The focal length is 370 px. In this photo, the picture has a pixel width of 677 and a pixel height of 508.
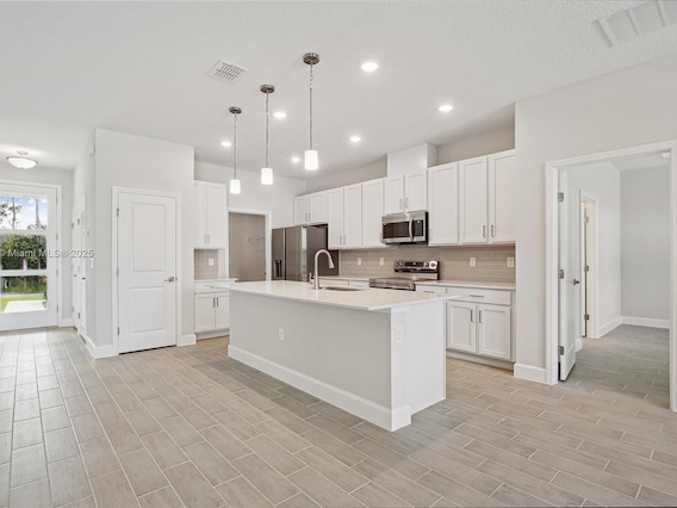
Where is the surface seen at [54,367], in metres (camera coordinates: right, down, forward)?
(-3.18, 1.27, 3.98)

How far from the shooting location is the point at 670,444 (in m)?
2.47

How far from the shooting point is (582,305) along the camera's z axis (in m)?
5.64

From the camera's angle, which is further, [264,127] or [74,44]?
[264,127]

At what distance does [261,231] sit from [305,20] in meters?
5.27

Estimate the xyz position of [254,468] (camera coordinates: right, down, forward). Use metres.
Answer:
(-0.49, 1.24, 2.12)

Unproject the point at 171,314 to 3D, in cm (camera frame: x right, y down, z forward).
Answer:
(-232, 83, 498)

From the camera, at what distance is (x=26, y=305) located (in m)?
6.12

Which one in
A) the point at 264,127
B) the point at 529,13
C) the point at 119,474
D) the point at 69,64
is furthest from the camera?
the point at 264,127

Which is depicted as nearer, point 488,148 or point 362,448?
point 362,448

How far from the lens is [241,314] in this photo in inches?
169

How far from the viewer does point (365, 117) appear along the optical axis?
4.22m

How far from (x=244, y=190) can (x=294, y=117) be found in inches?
108

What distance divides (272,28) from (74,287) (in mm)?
6030

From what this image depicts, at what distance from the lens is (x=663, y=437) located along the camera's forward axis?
8.41ft

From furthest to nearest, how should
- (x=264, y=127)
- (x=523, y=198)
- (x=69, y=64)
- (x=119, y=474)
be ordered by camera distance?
(x=264, y=127), (x=523, y=198), (x=69, y=64), (x=119, y=474)

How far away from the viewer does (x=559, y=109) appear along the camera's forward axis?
11.6 ft

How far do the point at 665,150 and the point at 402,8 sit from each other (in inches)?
93.9

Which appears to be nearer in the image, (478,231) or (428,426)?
(428,426)

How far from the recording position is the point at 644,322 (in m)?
6.55

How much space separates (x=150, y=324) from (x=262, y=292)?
2397 mm

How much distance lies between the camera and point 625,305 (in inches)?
267

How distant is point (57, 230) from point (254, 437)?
20.1ft
